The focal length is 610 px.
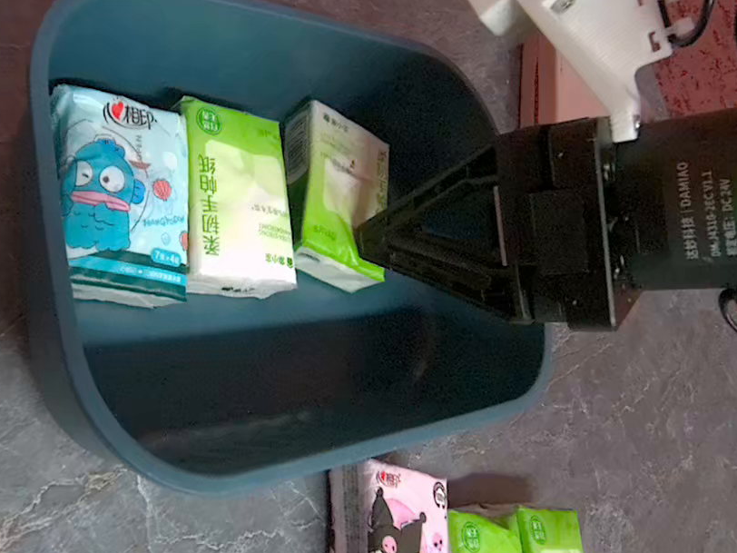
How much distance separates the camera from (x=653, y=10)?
0.253 meters

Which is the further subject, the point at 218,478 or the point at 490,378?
the point at 490,378

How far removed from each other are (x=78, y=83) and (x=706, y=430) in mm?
556

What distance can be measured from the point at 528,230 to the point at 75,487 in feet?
0.597

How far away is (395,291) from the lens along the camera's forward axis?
35.2 centimetres

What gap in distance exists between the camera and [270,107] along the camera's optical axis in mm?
300

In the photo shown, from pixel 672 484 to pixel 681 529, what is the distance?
0.094 feet

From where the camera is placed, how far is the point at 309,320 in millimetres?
301

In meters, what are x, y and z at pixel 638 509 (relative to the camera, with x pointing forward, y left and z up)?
(0.483, -0.169, -0.146)

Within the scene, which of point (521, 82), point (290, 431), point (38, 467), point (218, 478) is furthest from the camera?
point (521, 82)

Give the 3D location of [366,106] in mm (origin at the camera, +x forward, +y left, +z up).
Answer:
(336, 4, 84)

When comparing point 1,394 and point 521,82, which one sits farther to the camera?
point 521,82

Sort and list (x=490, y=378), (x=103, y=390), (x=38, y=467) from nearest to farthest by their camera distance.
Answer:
(x=38, y=467) → (x=103, y=390) → (x=490, y=378)

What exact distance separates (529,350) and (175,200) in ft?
0.601

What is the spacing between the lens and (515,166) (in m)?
0.241

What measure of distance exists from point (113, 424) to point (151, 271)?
0.070m

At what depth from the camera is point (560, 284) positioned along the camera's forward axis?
0.789 ft

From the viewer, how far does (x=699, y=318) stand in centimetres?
64.7

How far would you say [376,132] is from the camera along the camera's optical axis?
354 mm

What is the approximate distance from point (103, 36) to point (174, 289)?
0.295 ft

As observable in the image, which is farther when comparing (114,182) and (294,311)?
(294,311)

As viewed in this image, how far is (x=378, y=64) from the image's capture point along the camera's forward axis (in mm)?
306

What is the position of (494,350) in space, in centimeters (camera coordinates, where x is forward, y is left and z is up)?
(33.4, -5.6, -3.4)
